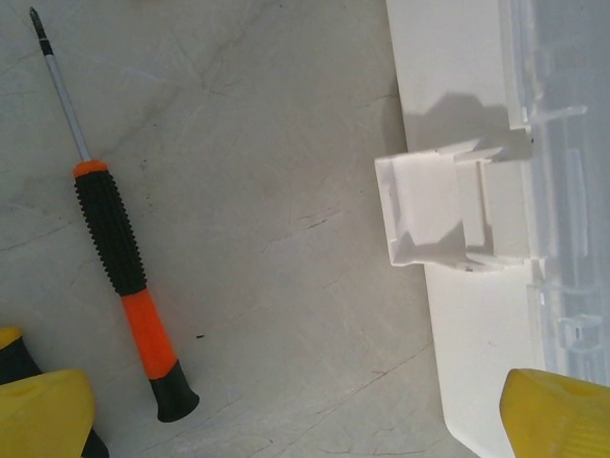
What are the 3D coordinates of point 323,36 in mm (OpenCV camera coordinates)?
(8, -81, 173)

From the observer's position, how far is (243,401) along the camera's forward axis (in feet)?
0.545

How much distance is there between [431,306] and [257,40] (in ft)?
0.462

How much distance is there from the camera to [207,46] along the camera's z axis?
0.508ft

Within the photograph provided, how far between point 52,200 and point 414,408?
0.184 m

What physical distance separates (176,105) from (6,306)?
3.56 inches

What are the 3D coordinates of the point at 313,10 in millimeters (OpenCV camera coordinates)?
(3, -91, 171)

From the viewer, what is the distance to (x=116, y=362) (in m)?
0.146

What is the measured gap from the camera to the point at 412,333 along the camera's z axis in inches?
7.81

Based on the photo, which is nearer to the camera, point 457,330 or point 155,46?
point 155,46

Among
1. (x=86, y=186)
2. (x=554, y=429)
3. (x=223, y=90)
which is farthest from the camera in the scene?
(x=223, y=90)

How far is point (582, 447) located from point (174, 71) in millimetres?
157

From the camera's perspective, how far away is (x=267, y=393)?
17.0 cm

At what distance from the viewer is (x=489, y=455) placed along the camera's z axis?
0.171m

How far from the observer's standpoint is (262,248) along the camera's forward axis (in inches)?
6.56

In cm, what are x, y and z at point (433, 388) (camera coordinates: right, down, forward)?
(6.5, 8.1, 20.5)

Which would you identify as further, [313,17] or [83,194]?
[313,17]

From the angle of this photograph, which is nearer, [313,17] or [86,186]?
[86,186]

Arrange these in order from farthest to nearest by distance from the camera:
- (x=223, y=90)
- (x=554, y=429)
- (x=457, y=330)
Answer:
(x=457, y=330), (x=223, y=90), (x=554, y=429)

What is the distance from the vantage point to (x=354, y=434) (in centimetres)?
18.8

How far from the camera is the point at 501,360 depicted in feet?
0.509

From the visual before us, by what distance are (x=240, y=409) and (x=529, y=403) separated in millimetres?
116
